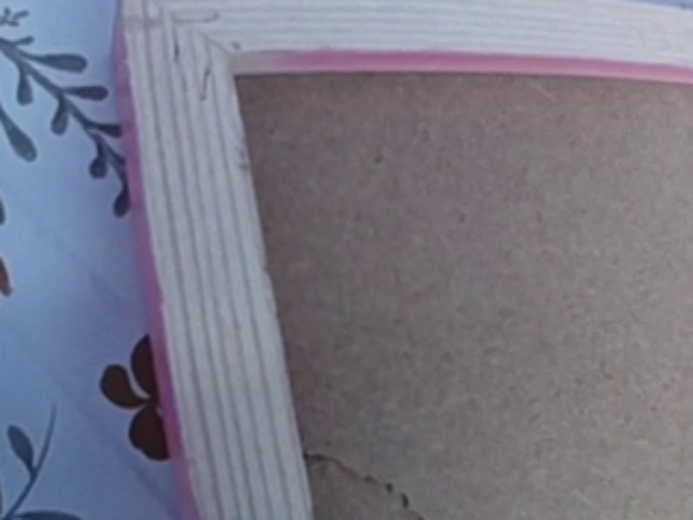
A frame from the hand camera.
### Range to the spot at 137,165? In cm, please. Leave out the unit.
9.9

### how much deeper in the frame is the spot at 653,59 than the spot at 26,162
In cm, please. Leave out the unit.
3.6

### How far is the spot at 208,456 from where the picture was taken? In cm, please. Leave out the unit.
8.9

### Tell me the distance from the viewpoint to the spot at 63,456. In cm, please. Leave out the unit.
9.5

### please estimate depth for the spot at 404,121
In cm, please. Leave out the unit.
12.1

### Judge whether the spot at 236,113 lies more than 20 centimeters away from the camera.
no

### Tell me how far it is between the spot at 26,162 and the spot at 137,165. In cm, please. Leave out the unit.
2.0

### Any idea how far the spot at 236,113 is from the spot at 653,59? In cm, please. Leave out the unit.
8.8

